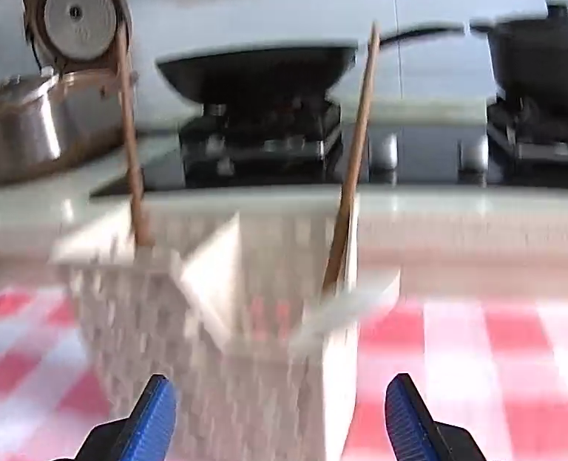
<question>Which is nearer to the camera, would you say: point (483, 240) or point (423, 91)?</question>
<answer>point (483, 240)</answer>
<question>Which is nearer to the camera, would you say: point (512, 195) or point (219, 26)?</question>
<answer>point (512, 195)</answer>
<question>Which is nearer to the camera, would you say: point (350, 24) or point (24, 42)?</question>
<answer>point (350, 24)</answer>
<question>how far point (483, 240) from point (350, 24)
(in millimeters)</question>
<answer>660 mm</answer>
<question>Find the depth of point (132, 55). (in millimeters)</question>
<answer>983 mm</answer>
